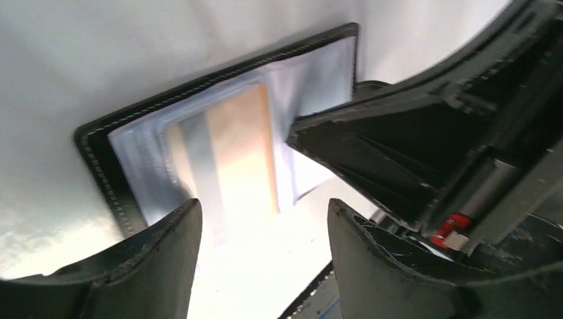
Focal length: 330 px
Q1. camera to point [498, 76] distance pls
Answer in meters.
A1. About 0.120 meters from the camera.

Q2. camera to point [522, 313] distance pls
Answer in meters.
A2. About 0.041 meters from the camera.

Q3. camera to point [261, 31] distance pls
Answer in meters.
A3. About 0.152 meters from the camera.

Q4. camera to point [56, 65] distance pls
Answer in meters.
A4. About 0.103 meters from the camera.

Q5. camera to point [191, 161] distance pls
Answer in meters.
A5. About 0.150 meters from the camera.

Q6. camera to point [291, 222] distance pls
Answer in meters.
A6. About 0.240 meters from the camera.

